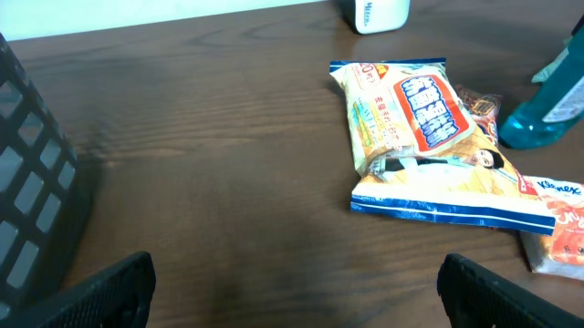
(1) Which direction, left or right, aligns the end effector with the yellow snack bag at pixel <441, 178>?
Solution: right
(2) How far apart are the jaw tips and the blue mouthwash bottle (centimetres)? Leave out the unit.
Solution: 29.2
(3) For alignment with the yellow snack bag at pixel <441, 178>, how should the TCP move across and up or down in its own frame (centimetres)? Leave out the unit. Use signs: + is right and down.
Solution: [10.4, 2.8]
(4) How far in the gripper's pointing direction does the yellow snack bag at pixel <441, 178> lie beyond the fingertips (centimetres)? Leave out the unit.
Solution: 11.1
